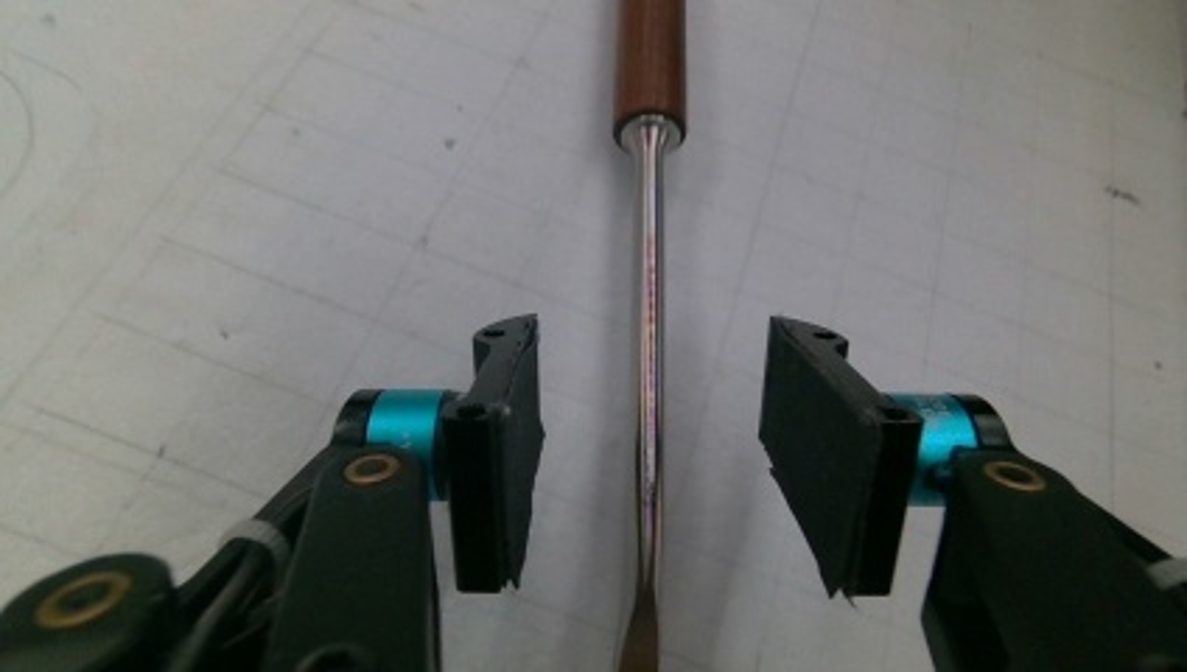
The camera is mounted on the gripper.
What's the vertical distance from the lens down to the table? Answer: About 0.126 metres
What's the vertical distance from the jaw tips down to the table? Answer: About 0.019 metres
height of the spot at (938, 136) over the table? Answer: About 0.000 metres
